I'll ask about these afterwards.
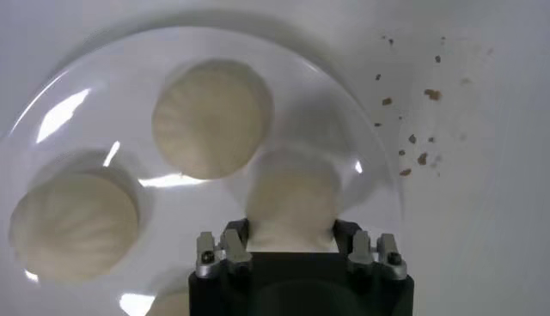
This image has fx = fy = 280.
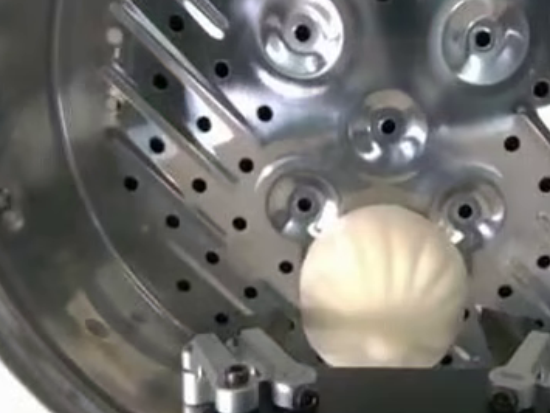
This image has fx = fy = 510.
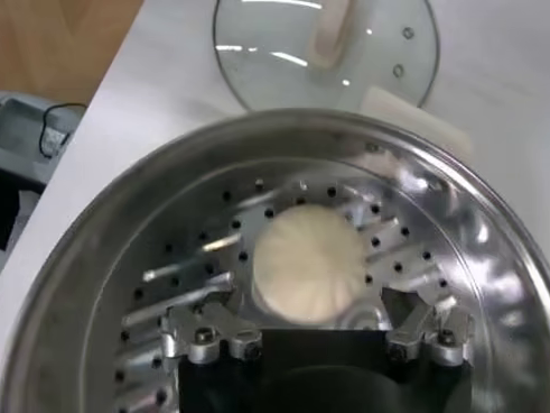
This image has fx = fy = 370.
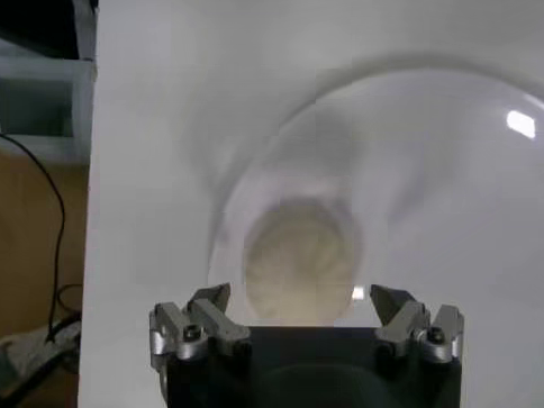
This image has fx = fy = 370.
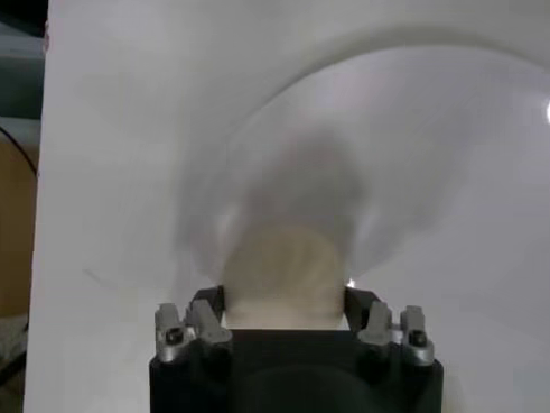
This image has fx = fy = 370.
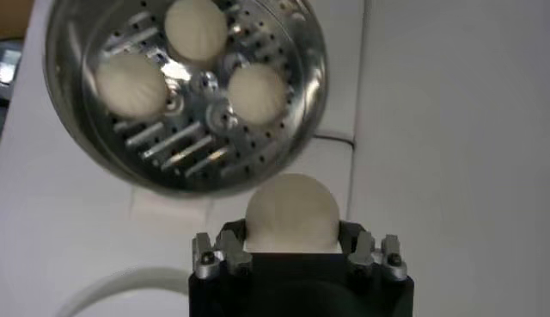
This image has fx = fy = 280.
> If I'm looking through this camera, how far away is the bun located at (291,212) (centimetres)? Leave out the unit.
22.7
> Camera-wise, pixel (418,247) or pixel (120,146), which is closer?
pixel (120,146)
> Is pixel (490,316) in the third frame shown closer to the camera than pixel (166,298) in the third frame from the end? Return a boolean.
true
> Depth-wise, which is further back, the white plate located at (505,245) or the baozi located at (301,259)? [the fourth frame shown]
white plate
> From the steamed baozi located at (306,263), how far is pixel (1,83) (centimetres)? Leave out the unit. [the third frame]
126.9
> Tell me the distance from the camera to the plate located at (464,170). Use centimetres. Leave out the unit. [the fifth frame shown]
23.8
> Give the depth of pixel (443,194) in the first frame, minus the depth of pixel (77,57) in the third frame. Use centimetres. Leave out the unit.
-88.1
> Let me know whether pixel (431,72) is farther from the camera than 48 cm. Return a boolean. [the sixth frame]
true
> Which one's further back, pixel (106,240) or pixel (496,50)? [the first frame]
pixel (496,50)
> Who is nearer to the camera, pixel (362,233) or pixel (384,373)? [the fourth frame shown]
pixel (384,373)
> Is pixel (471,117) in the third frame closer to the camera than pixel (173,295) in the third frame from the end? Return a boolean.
false
